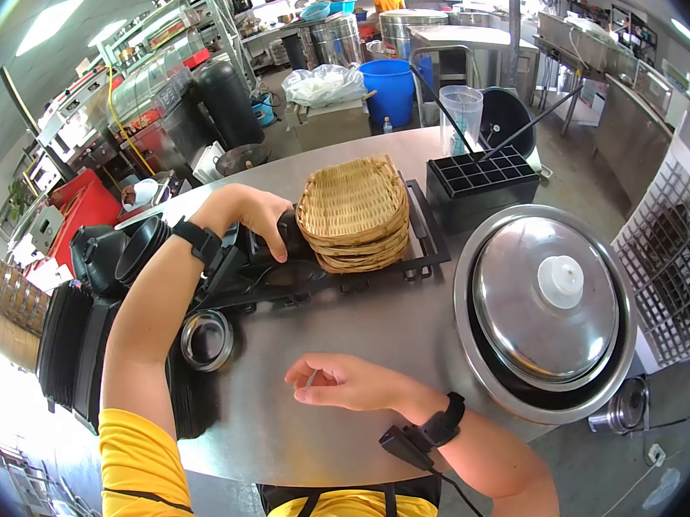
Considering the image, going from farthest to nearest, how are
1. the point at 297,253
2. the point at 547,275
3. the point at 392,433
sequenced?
1. the point at 297,253
2. the point at 392,433
3. the point at 547,275

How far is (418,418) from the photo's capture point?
0.247m

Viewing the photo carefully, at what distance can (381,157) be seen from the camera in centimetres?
40.7

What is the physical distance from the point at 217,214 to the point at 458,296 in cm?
28.3

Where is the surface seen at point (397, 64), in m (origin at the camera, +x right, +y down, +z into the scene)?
(0.394, -1.442, 1.600)

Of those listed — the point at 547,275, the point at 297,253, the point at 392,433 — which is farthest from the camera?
the point at 297,253

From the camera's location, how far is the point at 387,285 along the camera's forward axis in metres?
0.426

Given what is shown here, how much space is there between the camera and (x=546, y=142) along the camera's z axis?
1615 mm

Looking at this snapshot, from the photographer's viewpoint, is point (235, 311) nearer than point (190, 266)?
No

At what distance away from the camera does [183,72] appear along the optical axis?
56.10 inches

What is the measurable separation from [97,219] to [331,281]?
5.834ft

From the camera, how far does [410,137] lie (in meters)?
0.610

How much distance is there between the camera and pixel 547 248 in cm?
25.4

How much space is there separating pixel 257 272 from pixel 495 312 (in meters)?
0.356

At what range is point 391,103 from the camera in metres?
1.787

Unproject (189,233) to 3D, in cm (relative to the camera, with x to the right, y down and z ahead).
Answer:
(-17.2, -2.7, 26.3)

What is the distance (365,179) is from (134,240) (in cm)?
45.5

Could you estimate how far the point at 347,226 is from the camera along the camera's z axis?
37.9 cm

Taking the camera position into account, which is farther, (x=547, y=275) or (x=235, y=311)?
(x=235, y=311)

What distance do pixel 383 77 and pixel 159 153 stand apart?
5.803 feet

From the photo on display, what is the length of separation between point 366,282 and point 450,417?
239 mm

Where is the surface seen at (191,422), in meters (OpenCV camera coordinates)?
(-0.244, 0.265, 0.319)
